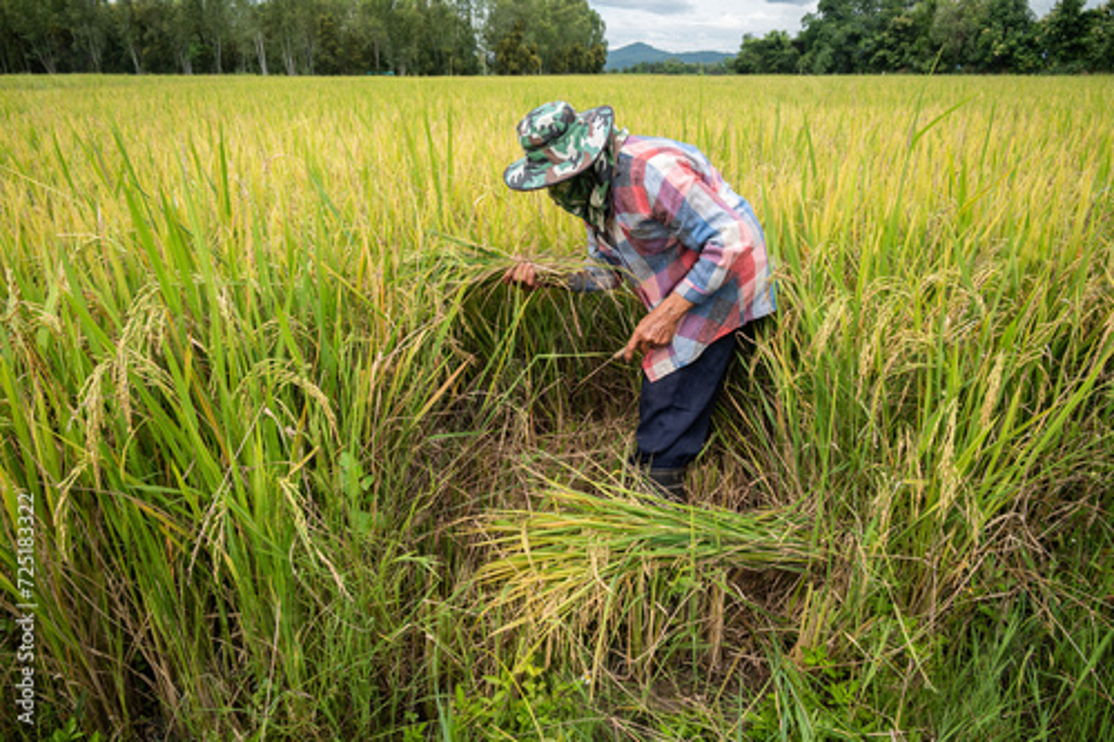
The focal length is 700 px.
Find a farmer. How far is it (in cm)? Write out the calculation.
Pixel: (660, 261)
Edge pixels: (593, 110), (682, 498)
Span in the image = √((682 − 593)² + (498 − 110)²) = 398 px
Physical span ≈ 117.4 cm
Depth = focal length × physical span ÷ span in the image = 700 × 117.4 ÷ 398 = 206.5 cm
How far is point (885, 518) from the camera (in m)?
1.70
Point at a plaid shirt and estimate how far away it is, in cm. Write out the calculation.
Pixel: (682, 246)
Edge pixels: (638, 137), (720, 337)
Span in the image = √((720 − 638)² + (337 − 137)²) = 216 px
Physical span ≈ 63.1 cm
Depth = focal length × physical span ÷ span in the image = 700 × 63.1 ÷ 216 = 204.5 cm
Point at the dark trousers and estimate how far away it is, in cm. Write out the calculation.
Pixel: (685, 404)
Edge pixels: (642, 464), (747, 324)
Span in the image = √((747 − 642)² + (464 − 324)²) = 175 px
Physical span ≈ 53.9 cm
Depth = focal length × physical span ÷ span in the image = 700 × 53.9 ÷ 175 = 215.6 cm
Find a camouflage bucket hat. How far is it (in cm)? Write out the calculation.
Pixel: (558, 143)
Edge pixels: (506, 181), (609, 108)
Span in the image = √((609 − 506)² + (181 − 108)²) = 126 px
Physical span ≈ 35.6 cm
Depth = focal length × physical span ÷ span in the image = 700 × 35.6 ÷ 126 = 197.8 cm
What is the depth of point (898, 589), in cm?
172.9
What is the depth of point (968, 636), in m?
1.79
